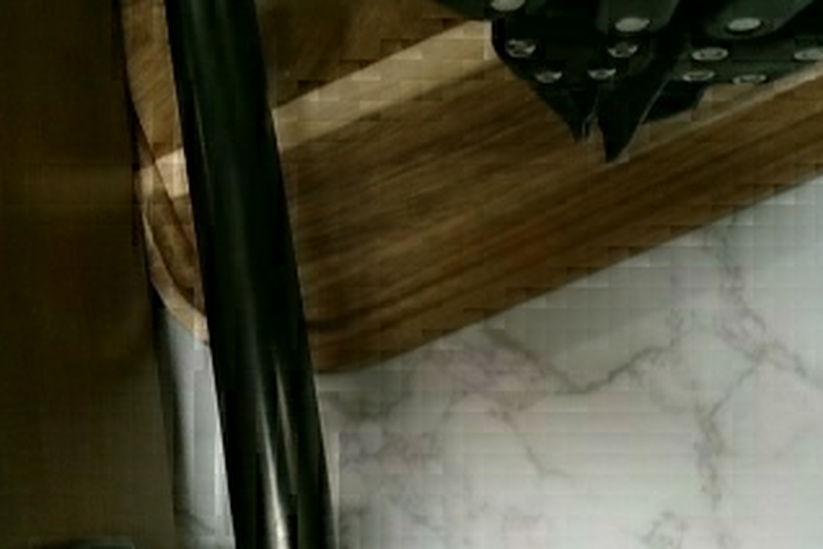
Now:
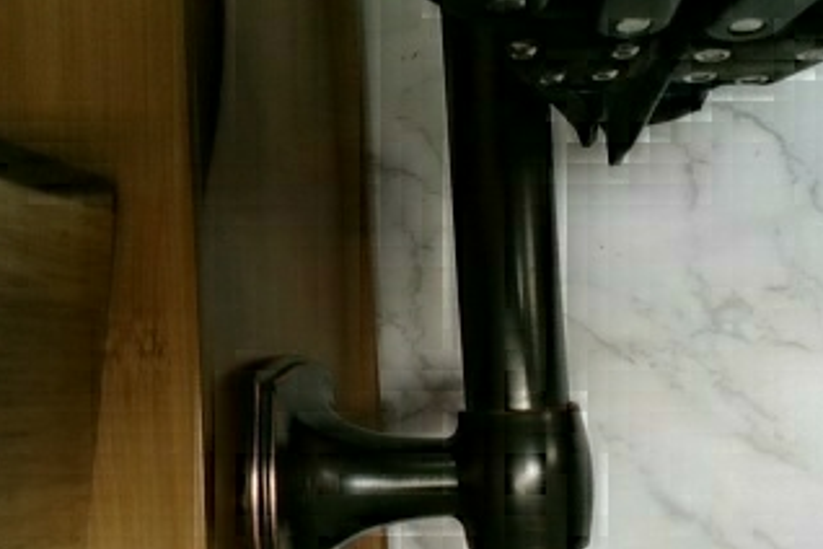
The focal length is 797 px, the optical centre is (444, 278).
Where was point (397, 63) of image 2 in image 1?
out of view
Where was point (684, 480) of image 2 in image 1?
out of view
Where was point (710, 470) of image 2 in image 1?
out of view
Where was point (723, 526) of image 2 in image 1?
out of view
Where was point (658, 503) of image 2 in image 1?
out of view
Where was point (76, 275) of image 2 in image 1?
out of view
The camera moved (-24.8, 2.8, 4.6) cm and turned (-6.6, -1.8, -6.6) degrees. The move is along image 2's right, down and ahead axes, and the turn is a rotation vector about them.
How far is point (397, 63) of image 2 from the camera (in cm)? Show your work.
In image 1: out of view, so can't triangulate
Estimated depth ~ 24.3 cm
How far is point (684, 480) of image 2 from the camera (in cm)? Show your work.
In image 1: out of view, so can't triangulate
Estimated depth ~ 23.1 cm
